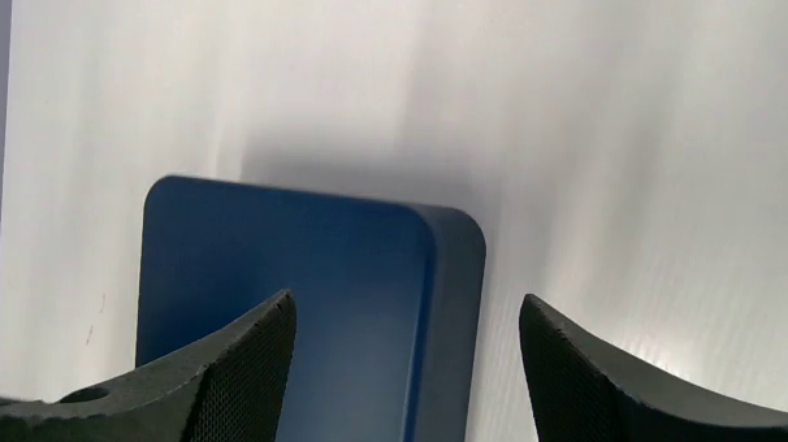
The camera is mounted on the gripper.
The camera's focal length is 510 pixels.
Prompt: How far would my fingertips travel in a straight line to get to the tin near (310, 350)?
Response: About 10.2 centimeters from the tin near (310, 350).

